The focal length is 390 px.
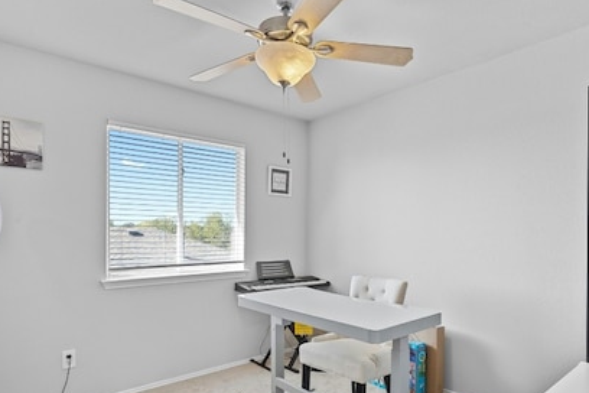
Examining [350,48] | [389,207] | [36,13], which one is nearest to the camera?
[350,48]

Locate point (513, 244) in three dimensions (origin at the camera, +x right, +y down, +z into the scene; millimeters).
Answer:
(1504, 341, 2652)

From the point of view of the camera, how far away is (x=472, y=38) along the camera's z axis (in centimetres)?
259

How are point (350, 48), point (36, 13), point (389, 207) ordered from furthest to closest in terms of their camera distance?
point (389, 207)
point (36, 13)
point (350, 48)

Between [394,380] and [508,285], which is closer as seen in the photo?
[394,380]

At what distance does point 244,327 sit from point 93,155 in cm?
198

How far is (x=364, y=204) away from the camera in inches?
148

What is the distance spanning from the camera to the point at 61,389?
272cm

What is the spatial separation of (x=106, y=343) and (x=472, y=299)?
2785 millimetres

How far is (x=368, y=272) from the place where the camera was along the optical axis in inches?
144

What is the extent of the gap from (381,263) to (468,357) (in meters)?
1.06

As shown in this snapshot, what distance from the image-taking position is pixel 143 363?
3.09m

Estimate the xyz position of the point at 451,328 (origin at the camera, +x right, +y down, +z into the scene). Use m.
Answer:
(1.21, 1.03, 2.94)

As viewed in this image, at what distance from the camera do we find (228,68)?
2.30 meters

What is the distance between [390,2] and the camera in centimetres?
221

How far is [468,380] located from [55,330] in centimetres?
302

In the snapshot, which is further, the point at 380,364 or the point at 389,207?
the point at 389,207

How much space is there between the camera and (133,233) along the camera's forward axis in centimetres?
323

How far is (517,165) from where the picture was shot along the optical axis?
2.69 meters

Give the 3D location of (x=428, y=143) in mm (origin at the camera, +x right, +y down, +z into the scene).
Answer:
(1096, -415, 3259)

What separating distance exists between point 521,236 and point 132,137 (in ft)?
9.92

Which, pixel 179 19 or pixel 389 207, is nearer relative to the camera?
pixel 179 19

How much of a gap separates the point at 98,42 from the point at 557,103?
2983 millimetres
